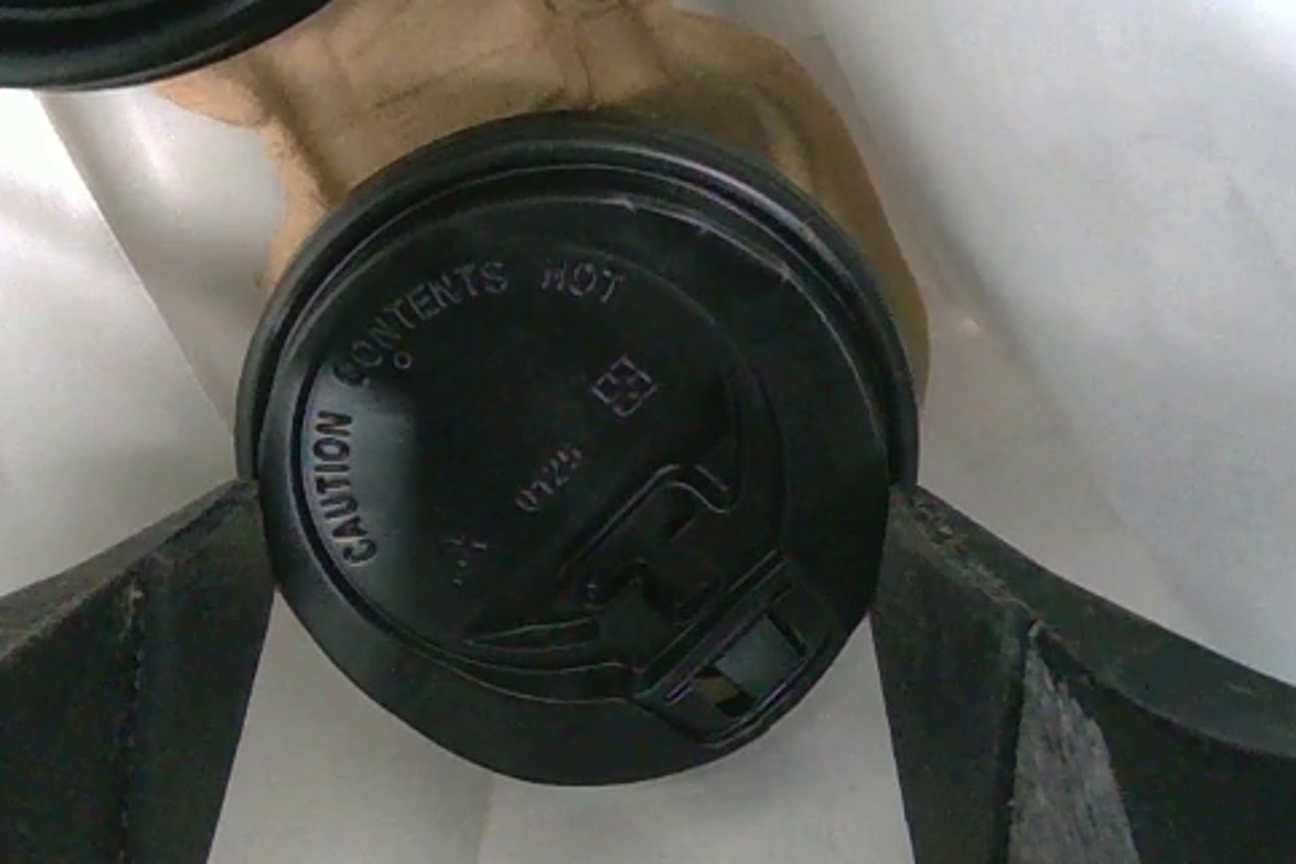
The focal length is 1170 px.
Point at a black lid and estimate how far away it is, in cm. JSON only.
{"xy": [580, 411], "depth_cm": 13.7}
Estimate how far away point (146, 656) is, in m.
0.11
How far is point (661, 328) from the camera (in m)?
0.13
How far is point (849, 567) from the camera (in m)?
0.14
